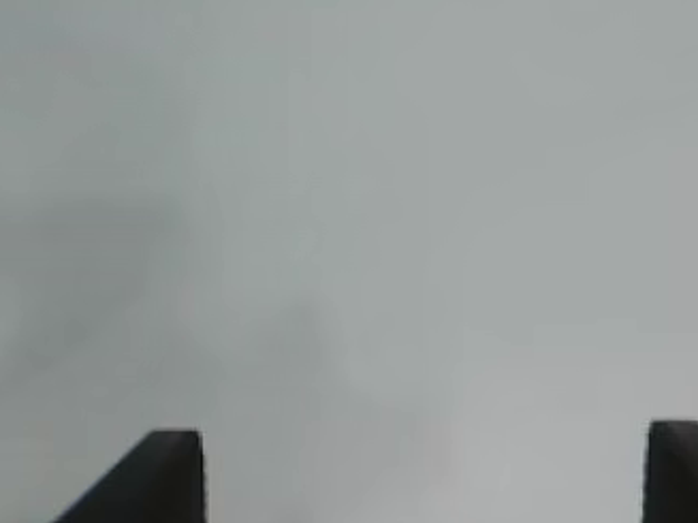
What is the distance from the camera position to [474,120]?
0.439m

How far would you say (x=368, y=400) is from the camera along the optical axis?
1.184 ft

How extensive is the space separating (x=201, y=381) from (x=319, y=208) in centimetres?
8.4

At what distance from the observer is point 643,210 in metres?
0.402

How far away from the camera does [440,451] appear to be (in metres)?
0.347

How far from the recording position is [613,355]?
14.30 inches

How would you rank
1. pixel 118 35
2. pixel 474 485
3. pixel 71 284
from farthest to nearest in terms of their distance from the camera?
pixel 118 35, pixel 71 284, pixel 474 485

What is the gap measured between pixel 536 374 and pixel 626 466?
42mm

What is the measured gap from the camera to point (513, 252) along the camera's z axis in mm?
394

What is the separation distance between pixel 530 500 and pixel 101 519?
25.3 centimetres

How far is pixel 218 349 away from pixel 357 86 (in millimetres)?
138

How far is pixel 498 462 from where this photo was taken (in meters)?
0.343

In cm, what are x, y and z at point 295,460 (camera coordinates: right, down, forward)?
(-1.7, 6.3, 34.9)

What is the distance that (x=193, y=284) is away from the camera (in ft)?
1.304

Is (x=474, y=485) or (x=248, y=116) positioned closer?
(x=474, y=485)

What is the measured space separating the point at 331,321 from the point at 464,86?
129 millimetres

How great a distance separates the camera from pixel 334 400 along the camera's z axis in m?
0.362

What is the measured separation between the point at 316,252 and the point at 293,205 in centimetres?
2.6

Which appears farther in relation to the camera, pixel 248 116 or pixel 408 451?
pixel 248 116

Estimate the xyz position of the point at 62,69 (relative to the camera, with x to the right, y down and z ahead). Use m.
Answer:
(-0.123, -0.083, 0.479)

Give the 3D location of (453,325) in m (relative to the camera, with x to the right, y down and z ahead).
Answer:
(0.036, 0.022, 0.377)

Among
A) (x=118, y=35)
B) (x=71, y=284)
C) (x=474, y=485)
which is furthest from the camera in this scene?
(x=118, y=35)

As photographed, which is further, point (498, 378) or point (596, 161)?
point (596, 161)
